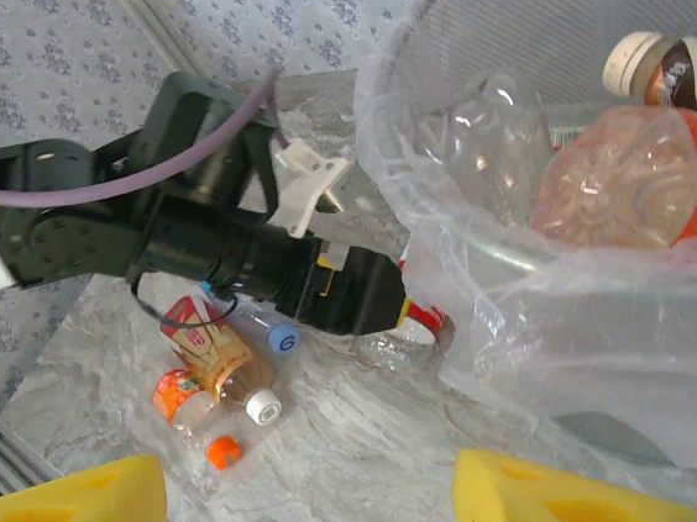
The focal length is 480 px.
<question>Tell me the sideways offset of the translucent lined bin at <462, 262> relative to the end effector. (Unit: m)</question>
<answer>0.048 metres to the right, roughly.</answer>
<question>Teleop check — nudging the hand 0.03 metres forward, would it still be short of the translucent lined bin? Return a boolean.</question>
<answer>true</answer>
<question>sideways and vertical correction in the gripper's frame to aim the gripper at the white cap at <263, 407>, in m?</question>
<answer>The sideways and vertical offset from the gripper's axis to the white cap at <263, 407> is 0.037 metres to the left and 0.220 metres down.</answer>
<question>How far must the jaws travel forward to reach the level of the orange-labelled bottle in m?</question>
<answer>Looks like 0.335 metres.</answer>
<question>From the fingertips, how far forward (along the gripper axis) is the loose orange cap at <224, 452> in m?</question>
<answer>0.290 metres along the approach axis.</answer>
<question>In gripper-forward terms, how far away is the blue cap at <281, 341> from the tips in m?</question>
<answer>It's 0.354 metres.</answer>
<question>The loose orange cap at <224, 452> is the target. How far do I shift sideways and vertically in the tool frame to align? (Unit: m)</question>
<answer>You'd move 0.077 metres to the left and 0.269 metres down.</answer>
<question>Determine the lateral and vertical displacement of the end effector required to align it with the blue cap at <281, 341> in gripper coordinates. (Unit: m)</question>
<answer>The alignment correction needed for the blue cap at <281, 341> in gripper coordinates is 0.022 metres to the left and 0.181 metres down.</answer>
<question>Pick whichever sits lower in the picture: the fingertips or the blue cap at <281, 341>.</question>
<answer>The fingertips are lower in the picture.</answer>
